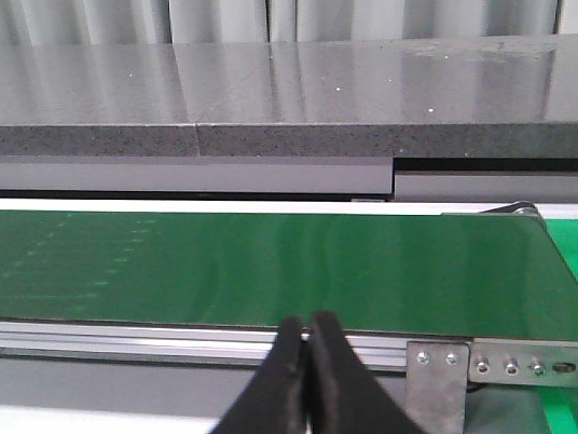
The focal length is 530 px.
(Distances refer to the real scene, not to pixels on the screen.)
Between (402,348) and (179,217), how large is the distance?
227 mm

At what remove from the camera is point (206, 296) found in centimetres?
34.1

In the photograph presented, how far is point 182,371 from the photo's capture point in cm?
38.3

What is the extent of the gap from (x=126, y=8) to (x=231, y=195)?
0.654 m

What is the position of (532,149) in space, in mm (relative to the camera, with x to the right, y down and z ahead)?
(250, -69, 535)

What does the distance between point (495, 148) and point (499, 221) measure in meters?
0.173

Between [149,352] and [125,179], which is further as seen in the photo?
[125,179]

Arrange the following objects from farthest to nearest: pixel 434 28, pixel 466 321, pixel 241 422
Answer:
pixel 434 28 → pixel 466 321 → pixel 241 422

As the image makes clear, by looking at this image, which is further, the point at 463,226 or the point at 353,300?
the point at 463,226

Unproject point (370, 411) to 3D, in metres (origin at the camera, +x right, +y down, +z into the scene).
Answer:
(0.012, 0.028, 0.076)

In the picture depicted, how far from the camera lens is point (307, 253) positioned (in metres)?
0.378

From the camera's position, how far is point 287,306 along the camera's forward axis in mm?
324

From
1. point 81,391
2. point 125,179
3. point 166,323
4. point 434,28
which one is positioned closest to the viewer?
point 166,323

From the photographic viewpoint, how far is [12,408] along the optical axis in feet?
1.197

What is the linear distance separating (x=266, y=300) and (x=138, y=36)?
0.924 metres

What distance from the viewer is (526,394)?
1.090 ft

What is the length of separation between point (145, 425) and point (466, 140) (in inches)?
15.78

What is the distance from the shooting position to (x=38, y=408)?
36.3 centimetres

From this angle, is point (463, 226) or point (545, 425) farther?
point (463, 226)

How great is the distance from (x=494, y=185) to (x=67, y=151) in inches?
19.13

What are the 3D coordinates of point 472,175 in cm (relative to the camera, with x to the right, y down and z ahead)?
(20.0, -4.5, 56.7)

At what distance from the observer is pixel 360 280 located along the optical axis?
34.2 cm

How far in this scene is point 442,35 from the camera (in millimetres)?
1016
